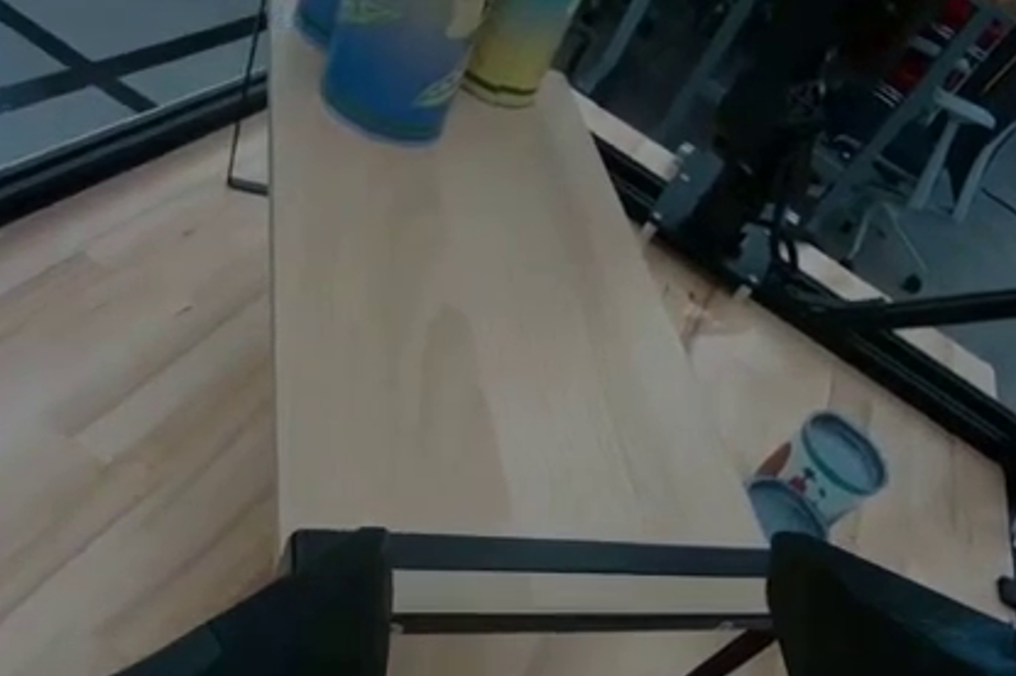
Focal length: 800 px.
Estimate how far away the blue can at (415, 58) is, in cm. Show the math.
True size: about 6.1 cm
Edges: (334, 38), (462, 70)
Size in the image = sqrt((462 - 334)^2 + (70 - 38)^2) = 132 px
Distance = focal length * true size / size in the image = 800 * 6.1 / 132 = 37.0 cm
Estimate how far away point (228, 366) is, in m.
0.45
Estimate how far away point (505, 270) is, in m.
0.37
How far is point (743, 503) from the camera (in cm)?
33.6
